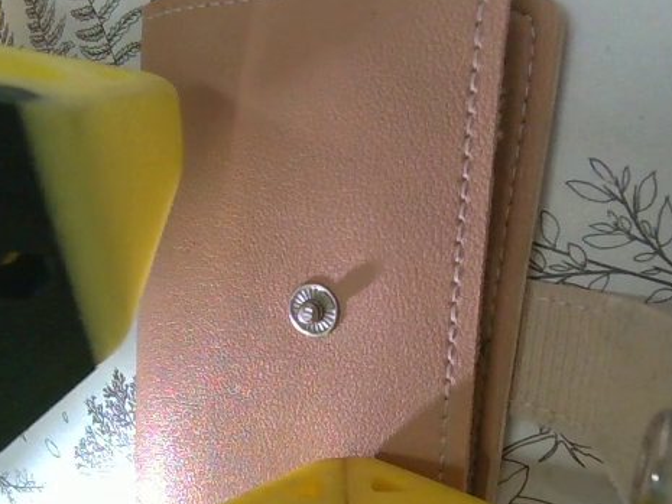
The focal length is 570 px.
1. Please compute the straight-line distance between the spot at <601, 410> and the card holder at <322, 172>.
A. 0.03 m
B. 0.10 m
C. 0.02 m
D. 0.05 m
D
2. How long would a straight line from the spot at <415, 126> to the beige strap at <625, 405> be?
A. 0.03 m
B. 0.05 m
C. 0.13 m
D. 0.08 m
B
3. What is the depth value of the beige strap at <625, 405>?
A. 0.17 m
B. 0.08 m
B
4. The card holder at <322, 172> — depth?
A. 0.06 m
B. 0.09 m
B
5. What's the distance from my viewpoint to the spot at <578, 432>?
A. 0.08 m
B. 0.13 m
A
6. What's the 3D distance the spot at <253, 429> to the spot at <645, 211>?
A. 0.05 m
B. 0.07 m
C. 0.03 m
B
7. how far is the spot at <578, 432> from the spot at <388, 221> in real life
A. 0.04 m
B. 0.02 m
A
